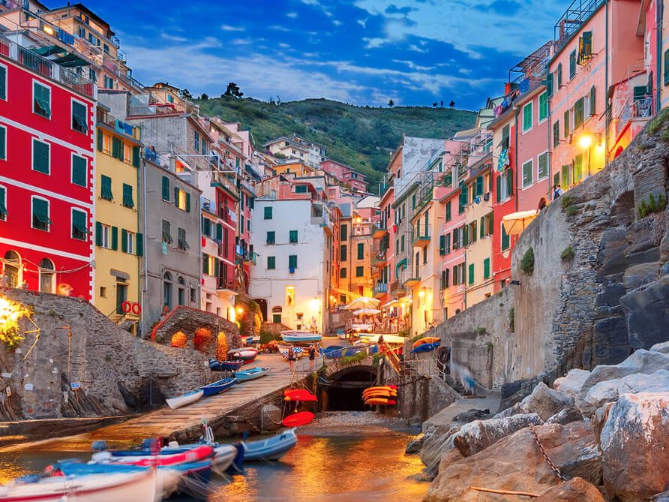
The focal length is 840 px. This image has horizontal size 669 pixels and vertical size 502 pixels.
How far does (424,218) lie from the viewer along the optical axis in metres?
62.8

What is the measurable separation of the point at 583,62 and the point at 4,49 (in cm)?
2622

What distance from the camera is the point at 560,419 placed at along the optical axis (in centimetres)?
1764

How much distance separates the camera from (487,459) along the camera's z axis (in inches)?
668

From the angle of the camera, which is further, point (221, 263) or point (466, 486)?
point (221, 263)

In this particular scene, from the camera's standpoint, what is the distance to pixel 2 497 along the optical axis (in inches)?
697

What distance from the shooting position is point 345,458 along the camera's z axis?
1199 inches

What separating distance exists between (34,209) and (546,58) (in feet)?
90.1

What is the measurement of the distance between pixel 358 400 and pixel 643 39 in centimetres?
3191

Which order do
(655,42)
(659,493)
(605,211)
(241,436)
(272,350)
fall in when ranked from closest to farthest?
(659,493) → (605,211) → (655,42) → (241,436) → (272,350)

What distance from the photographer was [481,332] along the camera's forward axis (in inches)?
1461

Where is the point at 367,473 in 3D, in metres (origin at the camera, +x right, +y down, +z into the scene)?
(1.03, 6.99, 26.41)

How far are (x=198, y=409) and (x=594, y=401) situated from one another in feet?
84.3

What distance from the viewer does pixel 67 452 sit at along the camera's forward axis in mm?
29782

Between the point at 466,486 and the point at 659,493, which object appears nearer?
the point at 659,493

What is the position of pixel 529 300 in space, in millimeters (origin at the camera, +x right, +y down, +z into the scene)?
(6876, 1742, 29360)

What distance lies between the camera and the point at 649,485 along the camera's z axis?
11.9 meters

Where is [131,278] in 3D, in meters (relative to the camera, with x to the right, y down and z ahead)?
(-11.25, 1.50, 46.76)

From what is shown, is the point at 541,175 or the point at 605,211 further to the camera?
the point at 541,175

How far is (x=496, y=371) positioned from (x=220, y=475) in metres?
13.7

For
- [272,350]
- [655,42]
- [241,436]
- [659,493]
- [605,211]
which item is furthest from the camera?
[272,350]

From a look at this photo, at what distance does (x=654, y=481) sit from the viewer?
38.9ft

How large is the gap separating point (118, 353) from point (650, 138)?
27.4 m
